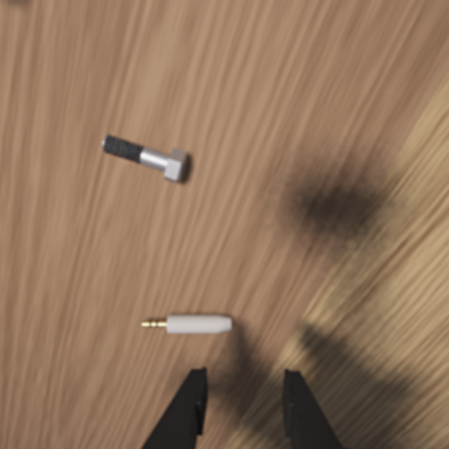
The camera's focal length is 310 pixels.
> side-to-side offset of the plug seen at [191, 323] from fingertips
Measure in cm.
left 2.9
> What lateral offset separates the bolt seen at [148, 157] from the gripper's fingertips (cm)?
left 3.9
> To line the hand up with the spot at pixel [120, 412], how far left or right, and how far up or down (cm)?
left 8.1 and down 8.7
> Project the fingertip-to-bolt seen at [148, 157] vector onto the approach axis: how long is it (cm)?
4.4
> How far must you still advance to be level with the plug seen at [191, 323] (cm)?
4.7
